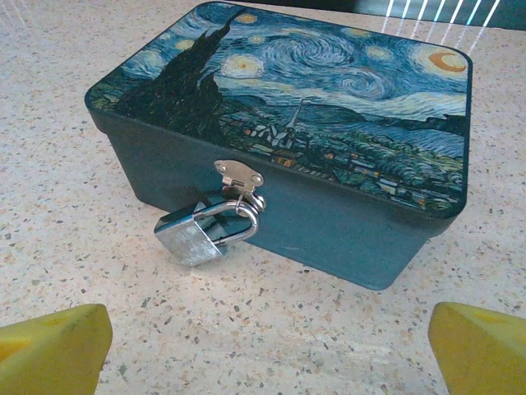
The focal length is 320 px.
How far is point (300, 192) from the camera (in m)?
0.13
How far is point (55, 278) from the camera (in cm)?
17.3
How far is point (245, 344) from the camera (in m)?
0.15
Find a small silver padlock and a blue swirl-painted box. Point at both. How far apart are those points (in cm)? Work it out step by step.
Small silver padlock: at (201, 235), depth ≈ 16.0 cm
Blue swirl-painted box: at (329, 90), depth ≈ 15.6 cm
Offset across the image ≈ 9.5 cm
Depth offset = 16.0 - 15.6 = 0.4 cm
Straight-line distance = √(offset across the image² + depth offset²) = √(9.5² + 0.4²) = 9.5 cm
